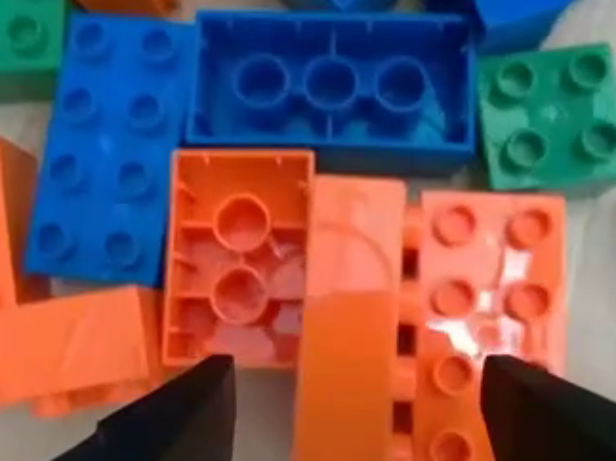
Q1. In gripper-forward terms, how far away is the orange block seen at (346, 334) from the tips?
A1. 1.3 centimeters

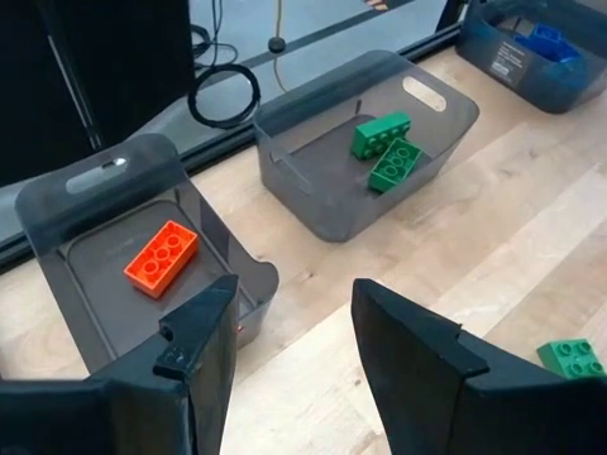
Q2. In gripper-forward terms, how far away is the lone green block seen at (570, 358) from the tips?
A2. 17.5 centimeters

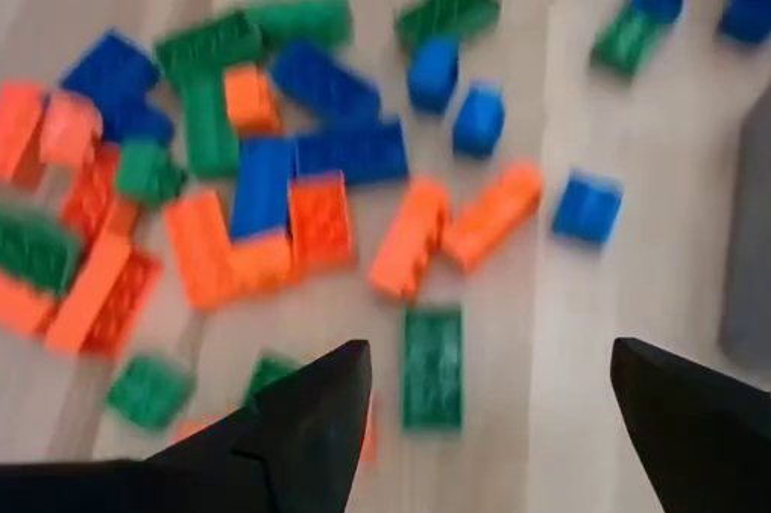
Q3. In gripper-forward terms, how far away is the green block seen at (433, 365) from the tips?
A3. 12.4 centimeters

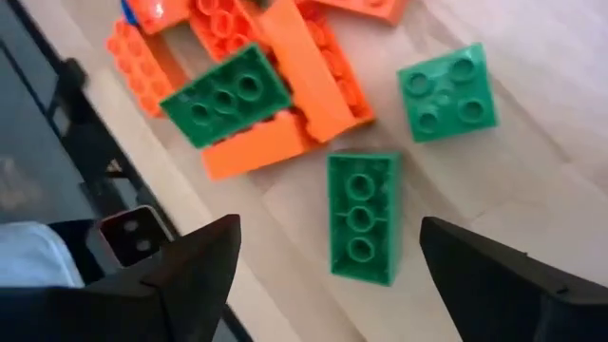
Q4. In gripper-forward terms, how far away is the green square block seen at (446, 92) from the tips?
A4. 2.9 centimeters

